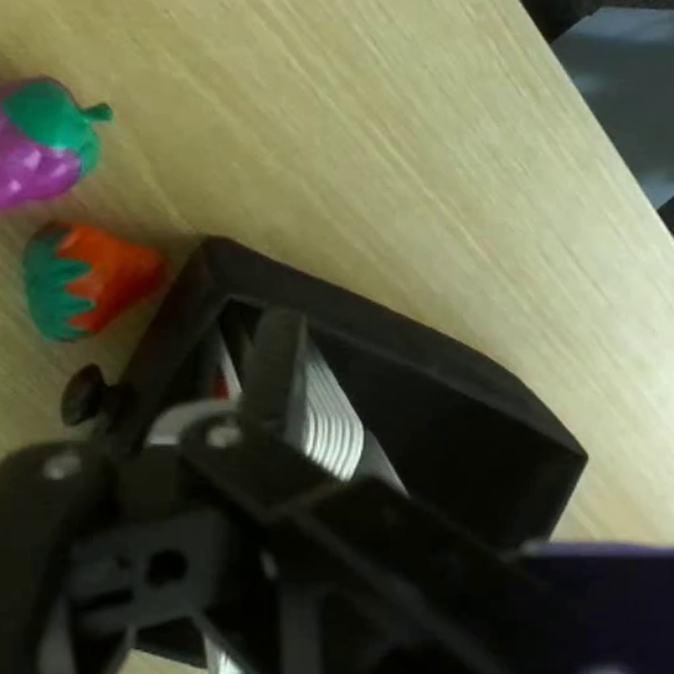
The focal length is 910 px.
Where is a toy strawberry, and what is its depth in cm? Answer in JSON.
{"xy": [93, 273], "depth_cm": 31.8}
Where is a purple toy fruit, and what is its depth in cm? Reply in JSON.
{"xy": [10, 153], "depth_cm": 29.7}
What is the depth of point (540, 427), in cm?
35.6
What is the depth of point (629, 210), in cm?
41.2
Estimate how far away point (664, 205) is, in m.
0.734
